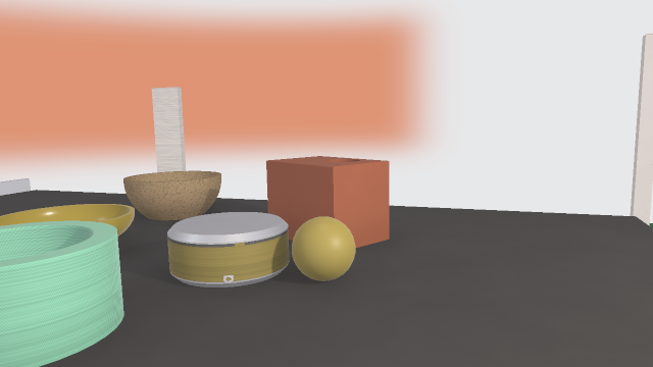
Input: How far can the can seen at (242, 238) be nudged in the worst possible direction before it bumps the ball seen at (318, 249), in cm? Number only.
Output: 0.9
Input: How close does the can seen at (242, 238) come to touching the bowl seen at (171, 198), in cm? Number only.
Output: 13.8
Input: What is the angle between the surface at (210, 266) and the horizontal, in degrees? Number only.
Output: 90
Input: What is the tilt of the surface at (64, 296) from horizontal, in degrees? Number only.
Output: 90
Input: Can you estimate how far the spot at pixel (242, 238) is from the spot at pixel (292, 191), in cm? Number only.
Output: 11.7
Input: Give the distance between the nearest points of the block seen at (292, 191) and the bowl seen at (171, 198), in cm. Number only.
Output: 10.5
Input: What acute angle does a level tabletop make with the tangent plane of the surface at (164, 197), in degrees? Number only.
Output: 74
